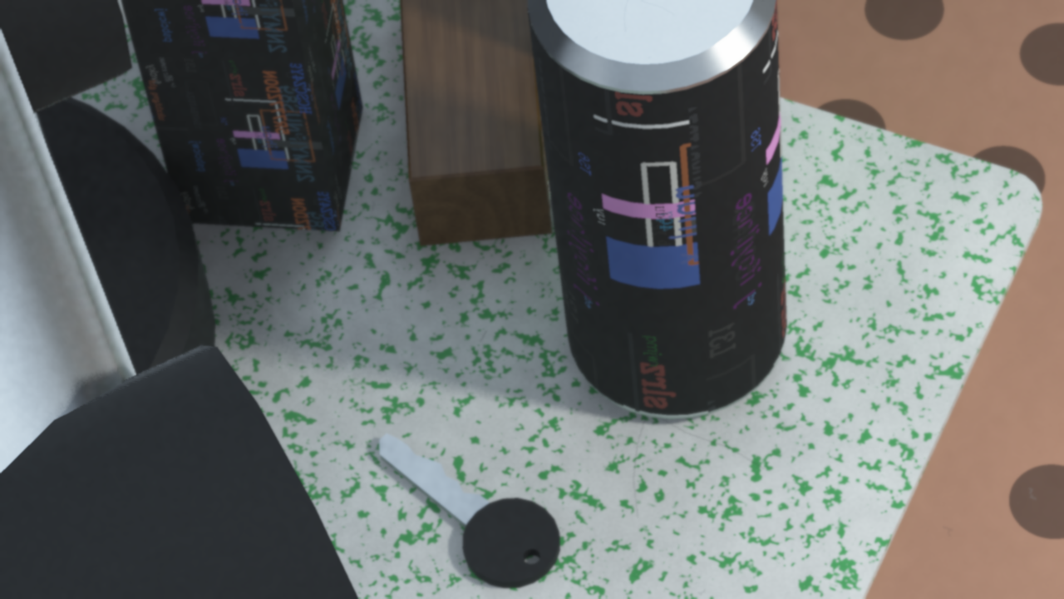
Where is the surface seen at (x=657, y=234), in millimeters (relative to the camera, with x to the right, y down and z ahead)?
(28, -14, 774)

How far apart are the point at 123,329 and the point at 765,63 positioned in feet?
0.572

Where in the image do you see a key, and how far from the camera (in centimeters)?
[485, 522], 82.4 centimeters

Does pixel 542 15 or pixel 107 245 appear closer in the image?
pixel 542 15

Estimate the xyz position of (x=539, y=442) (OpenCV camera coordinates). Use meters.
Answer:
(0.002, 0.034, 0.839)

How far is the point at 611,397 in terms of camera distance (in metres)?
0.837

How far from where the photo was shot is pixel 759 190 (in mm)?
778

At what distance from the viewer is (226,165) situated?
0.861m

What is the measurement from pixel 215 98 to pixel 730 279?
135 millimetres

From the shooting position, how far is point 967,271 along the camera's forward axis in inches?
33.77

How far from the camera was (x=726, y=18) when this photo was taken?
736mm

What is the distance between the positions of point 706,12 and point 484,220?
5.66 inches

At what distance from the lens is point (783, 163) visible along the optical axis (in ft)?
2.890

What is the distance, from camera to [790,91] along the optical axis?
897 millimetres

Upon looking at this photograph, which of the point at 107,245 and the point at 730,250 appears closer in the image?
the point at 730,250

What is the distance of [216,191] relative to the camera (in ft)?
2.856

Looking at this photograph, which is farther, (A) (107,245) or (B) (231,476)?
(A) (107,245)

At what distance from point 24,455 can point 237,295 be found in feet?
0.959
